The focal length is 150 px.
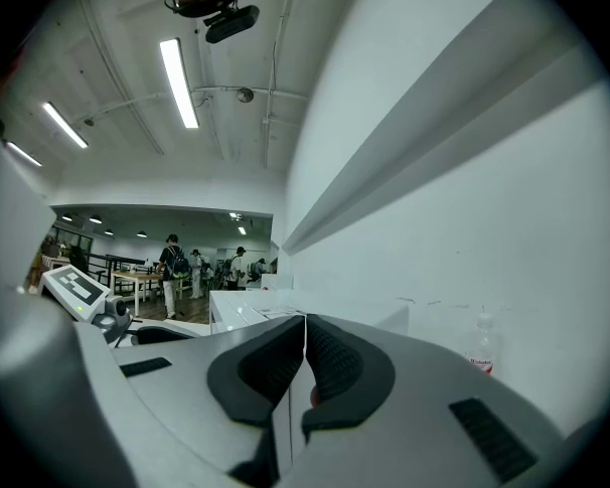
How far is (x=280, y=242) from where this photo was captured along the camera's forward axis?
2624 millimetres

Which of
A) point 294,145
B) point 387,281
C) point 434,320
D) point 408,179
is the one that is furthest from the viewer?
point 294,145

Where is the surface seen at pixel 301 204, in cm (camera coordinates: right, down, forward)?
(-3.0, -32.9, 124.4)

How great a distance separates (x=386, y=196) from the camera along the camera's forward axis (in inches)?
21.07

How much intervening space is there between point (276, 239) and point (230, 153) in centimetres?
186.9

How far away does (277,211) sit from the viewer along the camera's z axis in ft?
8.90

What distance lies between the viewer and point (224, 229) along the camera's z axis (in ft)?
14.64

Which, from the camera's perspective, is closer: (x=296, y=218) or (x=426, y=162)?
(x=426, y=162)

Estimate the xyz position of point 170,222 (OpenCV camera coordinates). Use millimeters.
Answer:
(-4471, -674, 4079)

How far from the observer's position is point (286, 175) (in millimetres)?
2712

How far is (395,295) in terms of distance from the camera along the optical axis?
46.5 cm

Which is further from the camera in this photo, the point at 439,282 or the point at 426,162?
the point at 426,162

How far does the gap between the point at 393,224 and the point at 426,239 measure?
148 mm

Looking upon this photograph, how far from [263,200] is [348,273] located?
2.34 meters

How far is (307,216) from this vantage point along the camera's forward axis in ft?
3.66

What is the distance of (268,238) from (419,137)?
4450 millimetres

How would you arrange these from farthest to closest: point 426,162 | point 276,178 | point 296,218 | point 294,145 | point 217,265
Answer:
point 217,265
point 276,178
point 294,145
point 296,218
point 426,162

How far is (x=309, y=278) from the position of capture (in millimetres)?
1431

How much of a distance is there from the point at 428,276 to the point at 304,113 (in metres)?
2.00

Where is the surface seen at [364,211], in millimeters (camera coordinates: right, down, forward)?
(279, -150, 671)

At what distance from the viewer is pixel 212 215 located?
447.4cm

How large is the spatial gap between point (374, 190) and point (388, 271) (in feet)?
1.13
